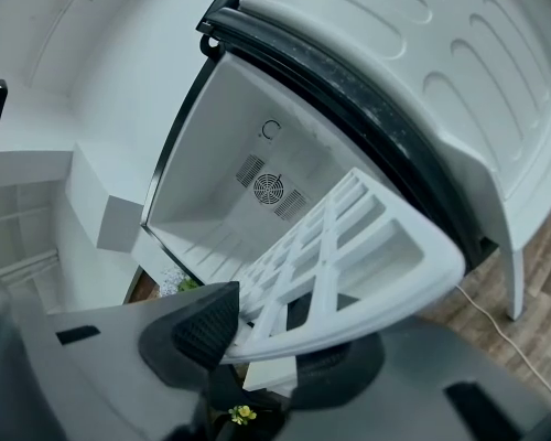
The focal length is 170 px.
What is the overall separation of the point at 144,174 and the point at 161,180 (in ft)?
1.973

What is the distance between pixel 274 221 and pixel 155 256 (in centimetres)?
69.9

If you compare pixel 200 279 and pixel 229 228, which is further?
pixel 229 228

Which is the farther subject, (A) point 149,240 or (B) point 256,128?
(A) point 149,240

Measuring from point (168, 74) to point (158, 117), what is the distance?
0.659 feet

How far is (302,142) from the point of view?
14.16 inches

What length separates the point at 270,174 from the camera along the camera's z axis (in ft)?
1.331

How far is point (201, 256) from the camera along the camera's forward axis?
357 mm

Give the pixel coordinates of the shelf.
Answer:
[348,258]

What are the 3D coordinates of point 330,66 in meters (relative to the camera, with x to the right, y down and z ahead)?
(0.046, -0.120, 0.098)

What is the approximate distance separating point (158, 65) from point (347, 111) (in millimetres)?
916

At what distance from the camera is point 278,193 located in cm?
42.1

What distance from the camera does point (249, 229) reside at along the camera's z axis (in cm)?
48.7

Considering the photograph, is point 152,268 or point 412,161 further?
point 152,268

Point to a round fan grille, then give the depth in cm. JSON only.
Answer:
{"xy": [270, 190], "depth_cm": 42.2}

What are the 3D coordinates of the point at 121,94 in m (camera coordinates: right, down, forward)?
(-0.812, -0.665, 0.523)

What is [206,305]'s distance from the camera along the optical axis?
0.247 feet

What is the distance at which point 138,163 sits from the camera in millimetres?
630

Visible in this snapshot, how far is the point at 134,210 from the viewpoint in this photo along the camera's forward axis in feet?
2.089
